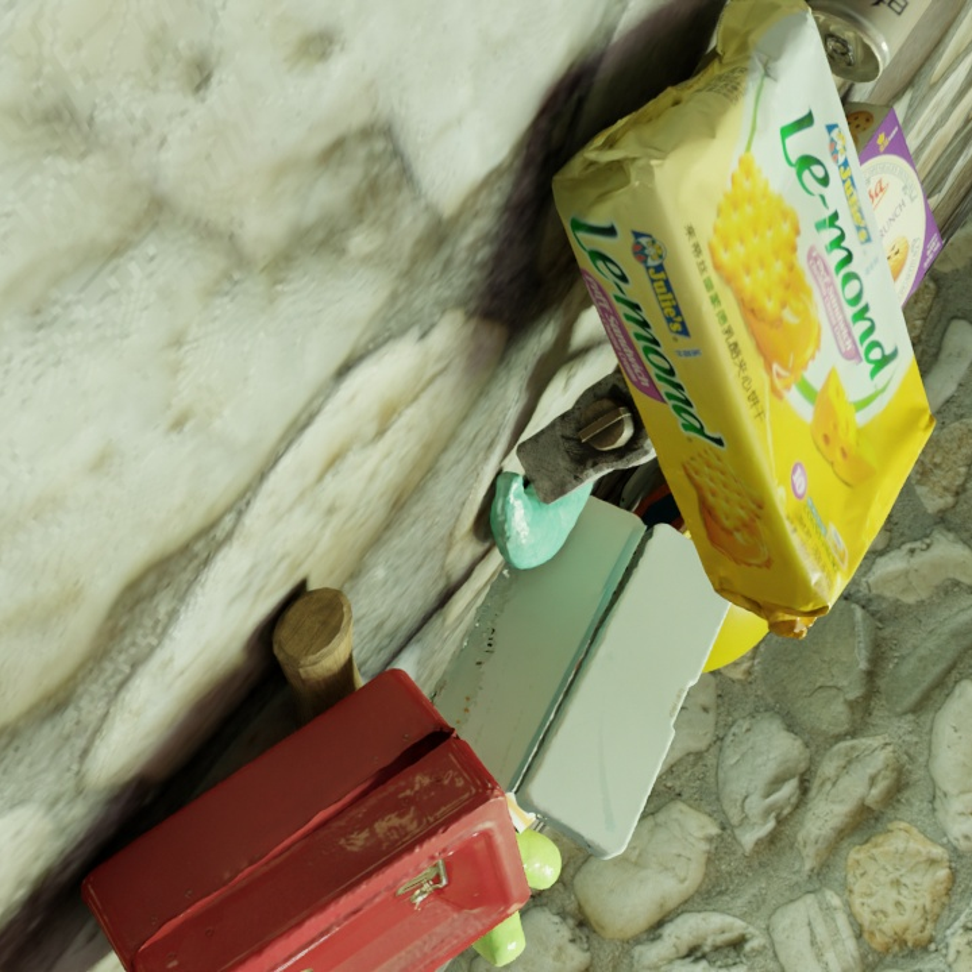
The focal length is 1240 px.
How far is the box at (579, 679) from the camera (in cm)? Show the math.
Edges: (667, 525), (524, 810)
True size ≈ 18.2 cm
Size in the image = √((667 − 524)² + (810 − 525)²) = 319 px
Depth = focal length × true size ÷ size in the image = 1240 × 18.2 ÷ 319 = 70.7 cm
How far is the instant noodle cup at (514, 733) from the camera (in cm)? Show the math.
Edges: (581, 635), (537, 819)
True size ≈ 13.4 cm
Size in the image = √((581 − 537)² + (819 − 635)²) = 189 px
Depth = focal length × true size ÷ size in the image = 1240 × 13.4 ÷ 189 = 87.9 cm
